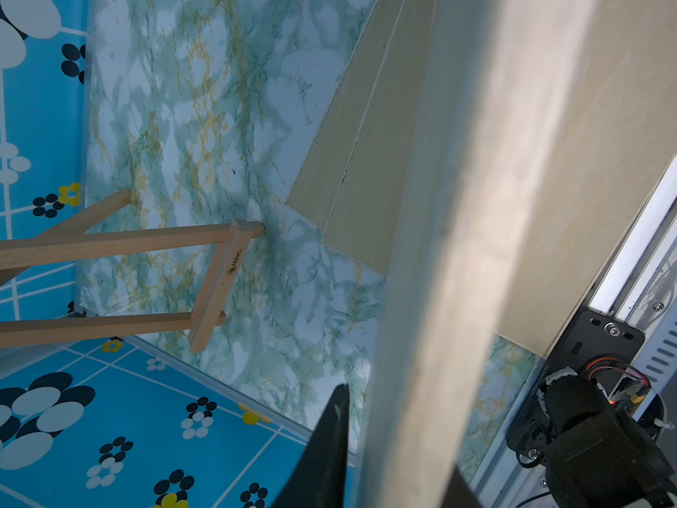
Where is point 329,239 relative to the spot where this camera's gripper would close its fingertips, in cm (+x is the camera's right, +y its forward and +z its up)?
(-2.0, 27.3, 6.5)

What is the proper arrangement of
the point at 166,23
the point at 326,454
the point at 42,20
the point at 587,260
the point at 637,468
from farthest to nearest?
1. the point at 42,20
2. the point at 166,23
3. the point at 587,260
4. the point at 637,468
5. the point at 326,454

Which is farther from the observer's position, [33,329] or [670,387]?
[33,329]

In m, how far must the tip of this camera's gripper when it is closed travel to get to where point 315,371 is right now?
0.360

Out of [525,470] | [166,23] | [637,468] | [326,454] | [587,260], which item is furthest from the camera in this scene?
[166,23]

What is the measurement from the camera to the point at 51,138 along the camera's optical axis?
47.4 cm

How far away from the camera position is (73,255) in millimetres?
321

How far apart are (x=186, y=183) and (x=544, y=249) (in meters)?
0.473

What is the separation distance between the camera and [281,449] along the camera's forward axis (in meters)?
0.479

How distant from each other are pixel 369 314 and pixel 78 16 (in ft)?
1.811

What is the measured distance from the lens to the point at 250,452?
47.2 cm

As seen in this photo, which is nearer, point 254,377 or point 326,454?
point 326,454

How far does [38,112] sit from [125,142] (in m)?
0.127

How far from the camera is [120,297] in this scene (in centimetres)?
53.4

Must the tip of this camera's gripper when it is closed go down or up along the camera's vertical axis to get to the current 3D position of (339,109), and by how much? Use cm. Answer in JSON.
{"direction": "up", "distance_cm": 20.6}

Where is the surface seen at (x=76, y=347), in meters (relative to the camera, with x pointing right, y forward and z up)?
(-0.458, 0.571, -0.153)

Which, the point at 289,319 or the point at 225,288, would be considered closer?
the point at 225,288

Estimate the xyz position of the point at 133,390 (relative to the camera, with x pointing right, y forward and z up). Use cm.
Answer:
(-33.5, 52.5, -21.0)

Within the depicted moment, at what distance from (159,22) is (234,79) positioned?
125mm

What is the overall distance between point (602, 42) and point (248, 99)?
38.6 cm

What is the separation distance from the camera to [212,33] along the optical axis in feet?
1.192

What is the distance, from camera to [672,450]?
304 millimetres

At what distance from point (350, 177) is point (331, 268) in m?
0.116

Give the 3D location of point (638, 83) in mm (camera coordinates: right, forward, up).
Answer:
(283, 229, 150)

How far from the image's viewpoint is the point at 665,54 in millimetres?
218

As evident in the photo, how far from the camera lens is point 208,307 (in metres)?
0.399

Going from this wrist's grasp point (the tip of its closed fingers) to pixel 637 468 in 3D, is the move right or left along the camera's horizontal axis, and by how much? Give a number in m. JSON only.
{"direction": "right", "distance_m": 0.217}
